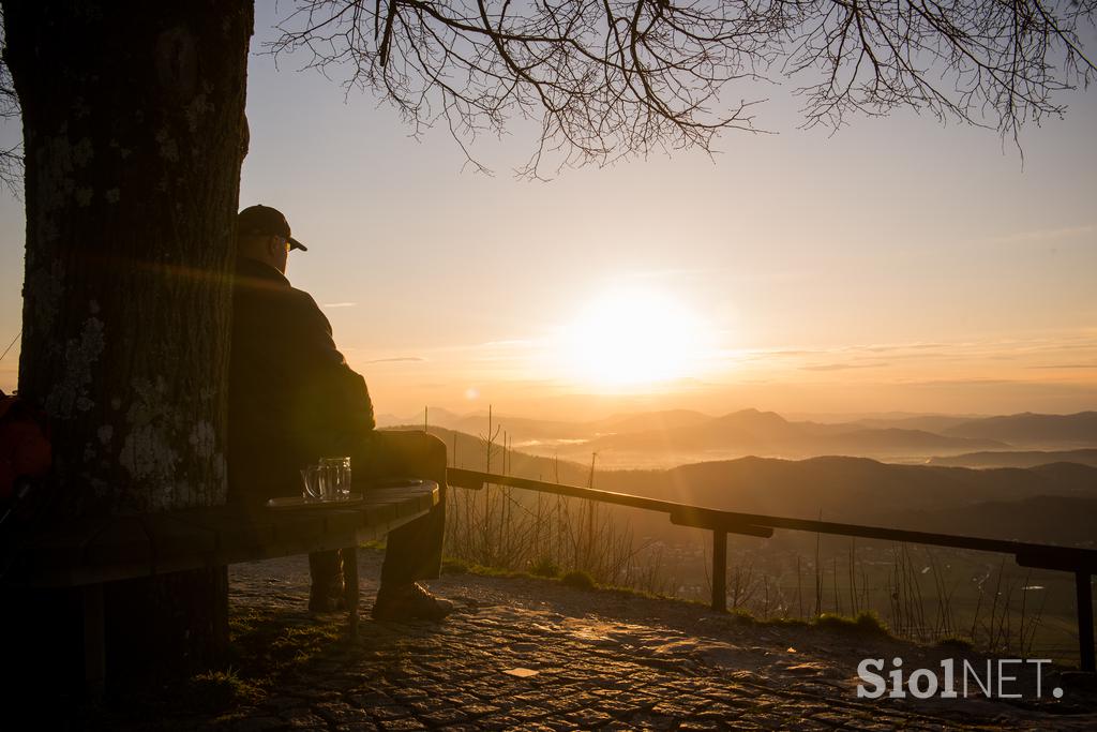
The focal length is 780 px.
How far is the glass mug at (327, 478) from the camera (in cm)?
325.2
